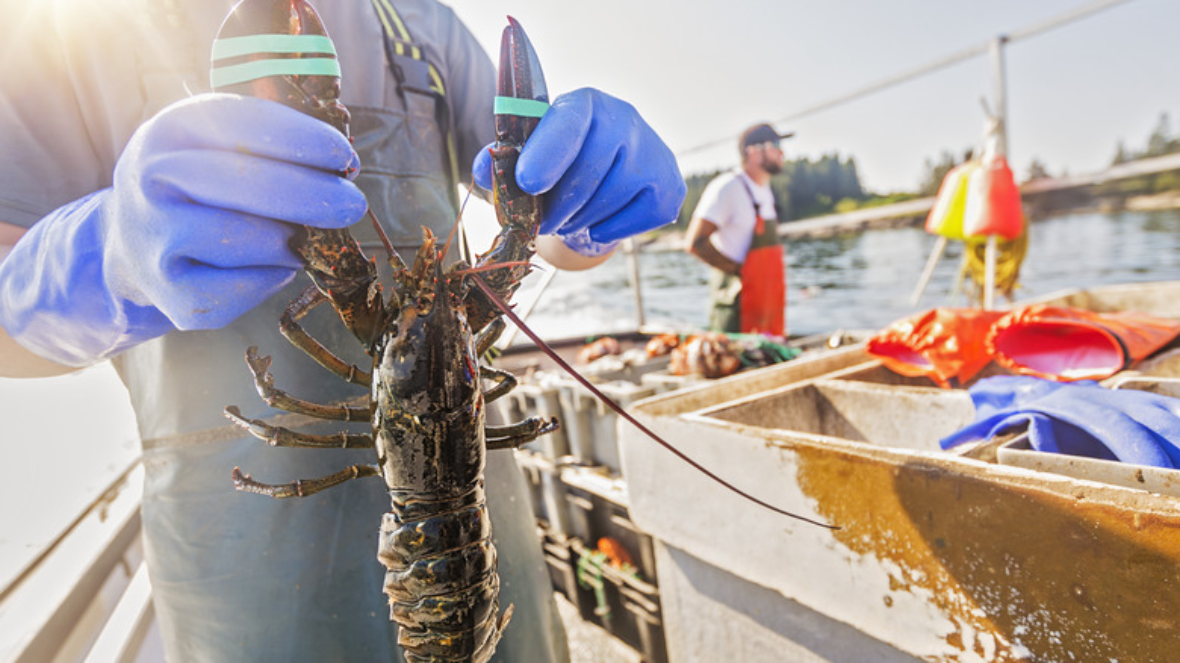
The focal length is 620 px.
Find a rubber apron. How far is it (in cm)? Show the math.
Position in the image: (763, 277)
Opposite edges: (745, 180), (764, 332)
Size in the image = √((764 − 745)² + (332 − 180)²) = 153 px
Real size ≈ 73.3 cm
Distance = focal length × real size / size in the image = 620 × 73.3 / 153 = 297.0 cm
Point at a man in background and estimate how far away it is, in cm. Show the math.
Position in the image: (743, 239)
Opposite edges: (742, 332), (746, 129)
Size in the image = √((746 − 742)² + (332 − 129)²) = 203 px
Real size ≈ 97.1 cm
Distance = focal length × real size / size in the image = 620 × 97.1 / 203 = 296.6 cm
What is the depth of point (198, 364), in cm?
86.9
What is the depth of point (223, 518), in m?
0.858
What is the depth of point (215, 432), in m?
0.870
